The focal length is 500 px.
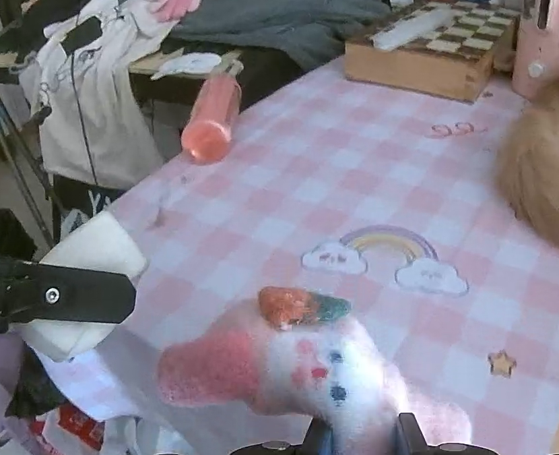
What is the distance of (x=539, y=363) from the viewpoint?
0.776 feet

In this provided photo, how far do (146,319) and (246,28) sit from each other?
1.434ft

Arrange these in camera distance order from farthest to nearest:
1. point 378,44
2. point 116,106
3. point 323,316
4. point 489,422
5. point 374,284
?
point 116,106, point 378,44, point 374,284, point 489,422, point 323,316

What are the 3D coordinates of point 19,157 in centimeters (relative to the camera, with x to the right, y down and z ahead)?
(-61.0, -18.1, 106.2)

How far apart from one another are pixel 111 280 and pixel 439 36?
484mm

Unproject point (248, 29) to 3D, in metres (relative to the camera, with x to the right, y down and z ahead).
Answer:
(-0.045, -0.252, 0.609)

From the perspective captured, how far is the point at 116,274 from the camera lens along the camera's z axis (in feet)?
0.509

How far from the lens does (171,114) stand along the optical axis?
65.9cm

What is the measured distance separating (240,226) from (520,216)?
200 mm

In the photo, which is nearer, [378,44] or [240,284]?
[240,284]

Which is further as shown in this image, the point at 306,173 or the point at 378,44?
the point at 378,44

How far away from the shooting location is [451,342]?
0.257 m

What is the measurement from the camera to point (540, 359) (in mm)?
238

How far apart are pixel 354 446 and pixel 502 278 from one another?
8.35 inches

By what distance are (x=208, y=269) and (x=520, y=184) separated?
0.741 feet

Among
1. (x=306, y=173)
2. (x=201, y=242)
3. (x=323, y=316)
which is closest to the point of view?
(x=323, y=316)

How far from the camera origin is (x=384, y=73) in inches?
20.08

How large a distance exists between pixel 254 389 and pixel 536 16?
0.465m

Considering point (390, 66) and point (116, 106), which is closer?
point (390, 66)

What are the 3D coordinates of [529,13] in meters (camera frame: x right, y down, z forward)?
(0.240, -0.228, 0.433)

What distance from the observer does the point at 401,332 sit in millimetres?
267

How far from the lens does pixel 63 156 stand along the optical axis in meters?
0.769

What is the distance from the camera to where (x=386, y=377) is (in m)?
0.126
